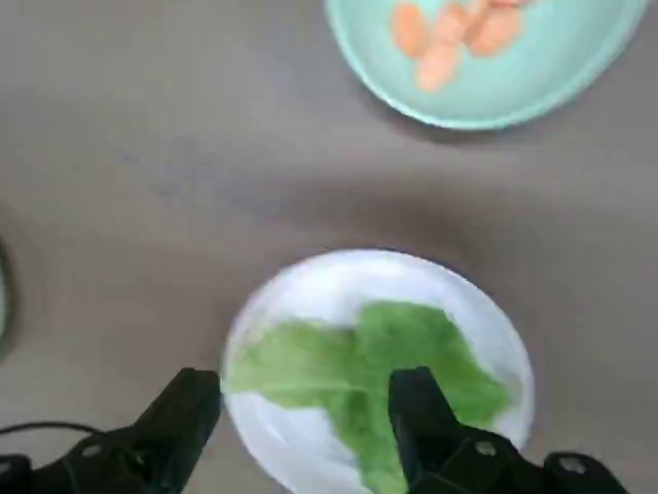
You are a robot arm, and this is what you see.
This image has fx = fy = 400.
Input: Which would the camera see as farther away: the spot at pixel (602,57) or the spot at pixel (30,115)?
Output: the spot at pixel (30,115)
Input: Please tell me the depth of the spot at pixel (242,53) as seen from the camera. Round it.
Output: 22 centimetres
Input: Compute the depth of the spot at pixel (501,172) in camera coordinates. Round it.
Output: 22 centimetres
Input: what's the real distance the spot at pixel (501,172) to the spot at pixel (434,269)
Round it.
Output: 6 centimetres
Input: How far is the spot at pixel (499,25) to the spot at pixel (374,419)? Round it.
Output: 23 centimetres
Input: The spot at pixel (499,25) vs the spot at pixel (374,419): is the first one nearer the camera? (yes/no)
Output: yes
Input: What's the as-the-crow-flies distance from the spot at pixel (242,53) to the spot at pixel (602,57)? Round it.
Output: 18 centimetres
